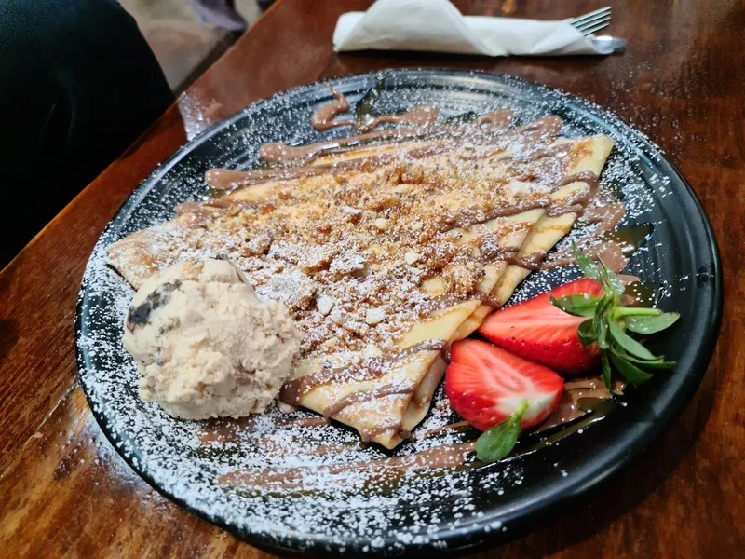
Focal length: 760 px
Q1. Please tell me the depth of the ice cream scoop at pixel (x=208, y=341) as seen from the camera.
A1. 10.0 inches

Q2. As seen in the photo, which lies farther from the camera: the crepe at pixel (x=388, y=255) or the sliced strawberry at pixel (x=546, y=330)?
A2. the crepe

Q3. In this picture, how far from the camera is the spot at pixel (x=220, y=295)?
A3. 10.4 inches

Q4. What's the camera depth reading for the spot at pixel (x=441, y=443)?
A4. 9.9 inches

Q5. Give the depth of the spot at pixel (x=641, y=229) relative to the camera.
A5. 11.5 inches

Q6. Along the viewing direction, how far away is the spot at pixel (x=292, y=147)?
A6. 14.7 inches

